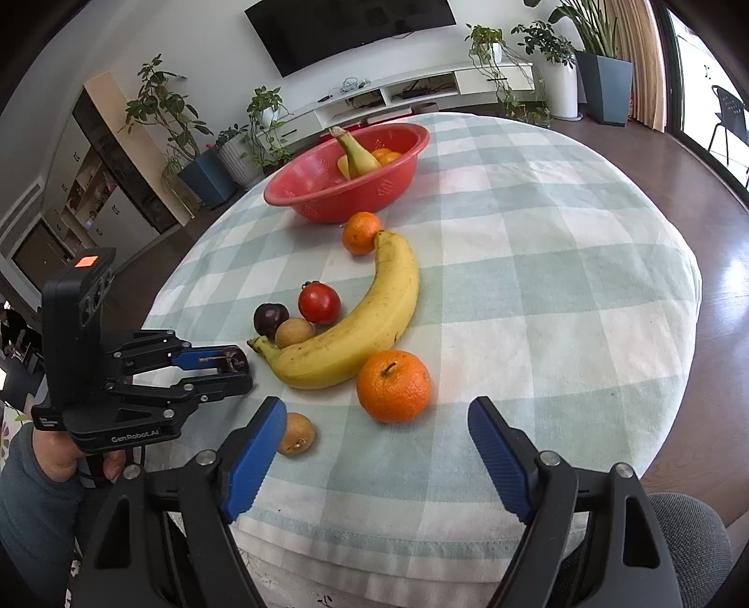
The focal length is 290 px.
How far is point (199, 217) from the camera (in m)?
2.399
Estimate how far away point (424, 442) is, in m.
0.138
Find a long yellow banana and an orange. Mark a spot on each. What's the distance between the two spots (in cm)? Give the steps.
Long yellow banana: at (334, 355), depth ≈ 16.0 cm
Orange: at (393, 383), depth ≈ 13.4 cm
Difference across the image ≈ 3.4 cm
Depth difference = 16.0 - 13.4 = 2.6 cm
Distance = √(difference across the image² + depth difference²) = √(3.4² + 2.6²) = 4.3 cm
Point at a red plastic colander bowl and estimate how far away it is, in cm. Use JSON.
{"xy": [310, 184], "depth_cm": 34.1}
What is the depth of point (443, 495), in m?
0.118
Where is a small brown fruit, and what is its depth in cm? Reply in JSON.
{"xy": [300, 431], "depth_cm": 14.7}
